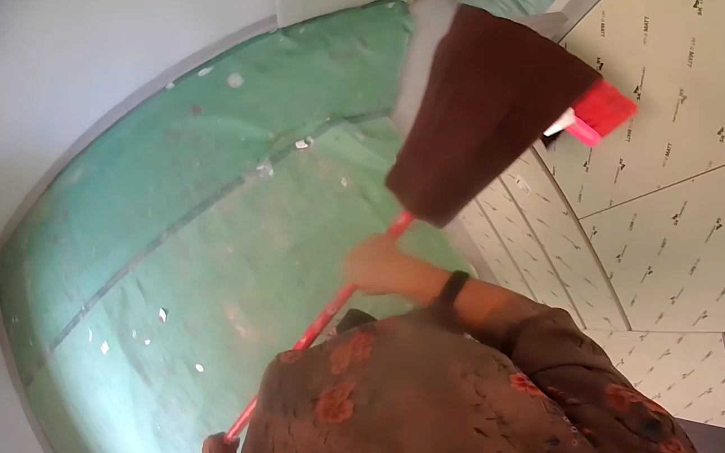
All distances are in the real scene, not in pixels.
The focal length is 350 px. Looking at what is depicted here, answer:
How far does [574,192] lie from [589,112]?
38.1 cm

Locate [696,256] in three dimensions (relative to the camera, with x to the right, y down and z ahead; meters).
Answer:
(0.661, 0.039, 0.445)

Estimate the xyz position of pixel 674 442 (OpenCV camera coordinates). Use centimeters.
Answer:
(18.0, 12.8, 10.8)

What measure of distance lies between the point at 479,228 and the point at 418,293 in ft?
3.139

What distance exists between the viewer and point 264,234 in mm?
1402

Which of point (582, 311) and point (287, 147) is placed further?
point (287, 147)

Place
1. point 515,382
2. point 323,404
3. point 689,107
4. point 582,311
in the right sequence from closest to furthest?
point 515,382 < point 323,404 < point 689,107 < point 582,311

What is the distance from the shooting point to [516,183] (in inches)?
37.14

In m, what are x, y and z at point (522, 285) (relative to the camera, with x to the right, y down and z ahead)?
(0.588, 0.215, 1.162)

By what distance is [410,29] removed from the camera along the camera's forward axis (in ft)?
5.467

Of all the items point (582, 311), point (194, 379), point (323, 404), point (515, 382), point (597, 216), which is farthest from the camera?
point (194, 379)

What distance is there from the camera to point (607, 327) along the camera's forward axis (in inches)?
31.28

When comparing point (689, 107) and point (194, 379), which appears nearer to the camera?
point (689, 107)

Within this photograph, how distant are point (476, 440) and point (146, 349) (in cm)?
158.1

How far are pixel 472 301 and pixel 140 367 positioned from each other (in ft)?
5.084

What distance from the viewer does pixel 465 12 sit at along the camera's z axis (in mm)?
511

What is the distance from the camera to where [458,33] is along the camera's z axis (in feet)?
1.729

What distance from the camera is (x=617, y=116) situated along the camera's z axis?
0.398 meters

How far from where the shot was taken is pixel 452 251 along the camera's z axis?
1.456m

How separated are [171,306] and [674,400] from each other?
1.884 metres

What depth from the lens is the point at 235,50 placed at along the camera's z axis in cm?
154.2

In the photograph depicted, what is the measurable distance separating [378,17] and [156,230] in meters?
1.540

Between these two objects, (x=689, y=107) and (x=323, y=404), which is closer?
(x=323, y=404)
